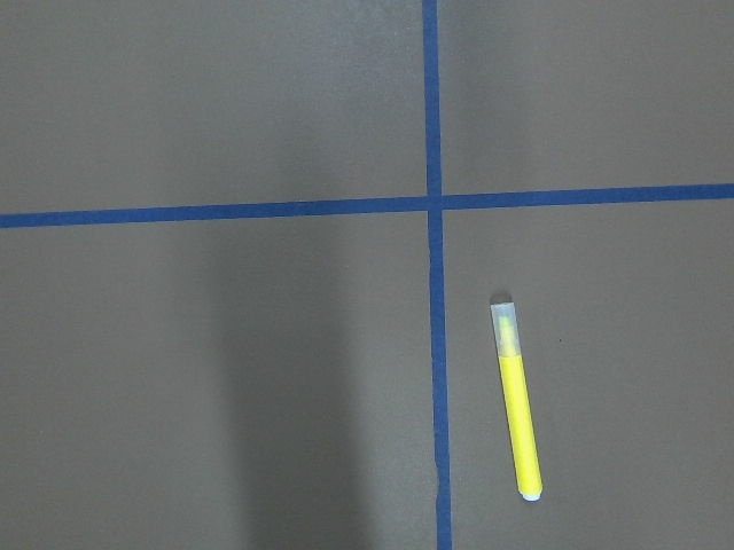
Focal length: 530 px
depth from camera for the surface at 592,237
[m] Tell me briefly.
The surface at 592,237 lies at roughly 0.362 metres from the camera.

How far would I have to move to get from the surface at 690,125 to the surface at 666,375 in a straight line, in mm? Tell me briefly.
The Euclidean distance from the surface at 690,125 to the surface at 666,375 measures 171 millimetres.

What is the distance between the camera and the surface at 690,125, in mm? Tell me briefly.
From where the picture was taken, the surface at 690,125 is about 357 millimetres away.

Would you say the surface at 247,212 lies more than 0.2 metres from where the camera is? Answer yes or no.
Yes.

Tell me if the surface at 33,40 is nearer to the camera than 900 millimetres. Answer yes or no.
Yes.

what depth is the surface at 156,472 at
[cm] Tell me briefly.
The surface at 156,472 lies at roughly 38.4 centimetres from the camera.

